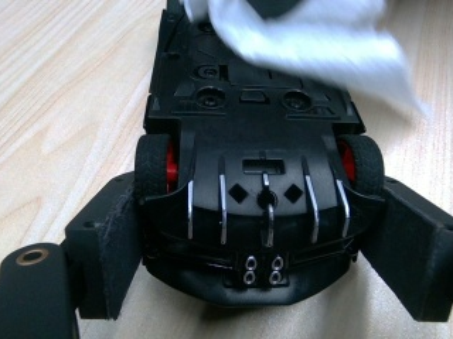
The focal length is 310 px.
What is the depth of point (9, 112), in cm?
15.3
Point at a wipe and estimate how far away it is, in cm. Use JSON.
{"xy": [322, 44], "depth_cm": 10.0}
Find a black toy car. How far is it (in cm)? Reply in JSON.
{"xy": [258, 170], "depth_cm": 7.4}
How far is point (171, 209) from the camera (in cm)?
7.0
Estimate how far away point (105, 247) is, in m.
0.060
